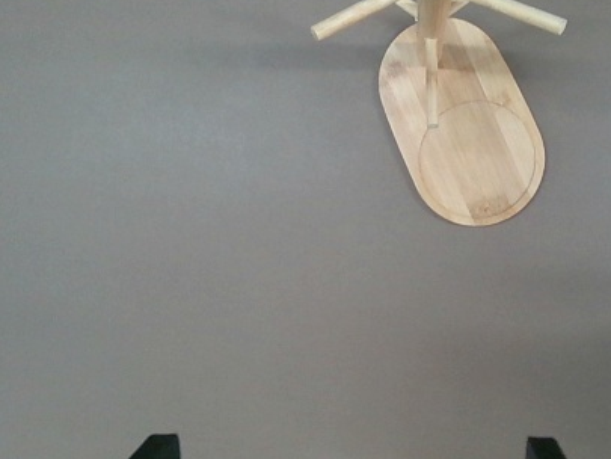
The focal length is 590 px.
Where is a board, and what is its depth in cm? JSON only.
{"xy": [477, 166], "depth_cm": 60.1}
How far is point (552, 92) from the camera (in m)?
0.60
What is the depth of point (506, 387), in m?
0.63
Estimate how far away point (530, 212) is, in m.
0.61
